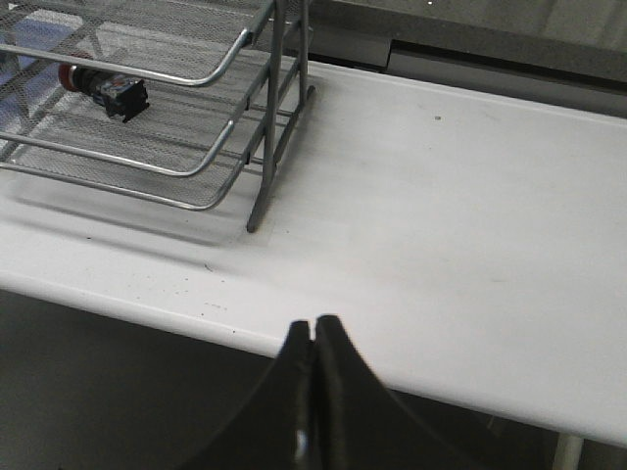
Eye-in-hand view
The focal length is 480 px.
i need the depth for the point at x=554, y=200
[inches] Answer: Looking through the camera, the point at x=554, y=200 is about 21.7 inches away.
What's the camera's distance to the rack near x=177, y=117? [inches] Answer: The camera depth at the rack near x=177, y=117 is 22.9 inches.
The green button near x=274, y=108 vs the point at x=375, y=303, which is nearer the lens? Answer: No green button in view, so I can't say.
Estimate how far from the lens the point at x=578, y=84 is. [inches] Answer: Looking through the camera, the point at x=578, y=84 is about 26.4 inches away.
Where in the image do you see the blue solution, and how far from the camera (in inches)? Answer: I can't see the blue solution here.
